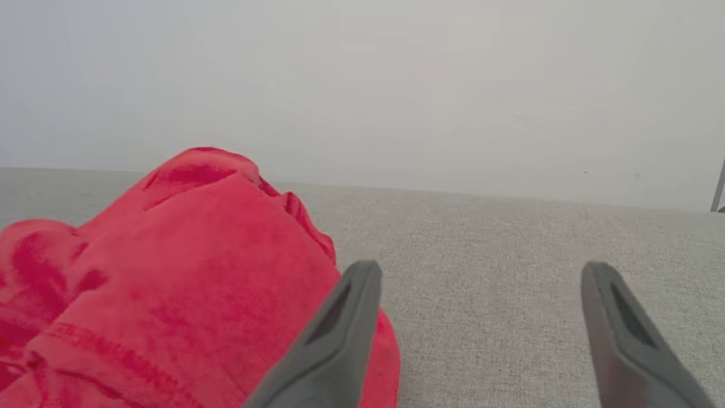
the surface at (84, 50) camera range: 71 cm
greater camera distance (the garment at pixel (113, 363), the surface at (388, 205)): the surface at (388, 205)
true distance the garment at pixel (113, 363) to the surface at (719, 215): 44 cm
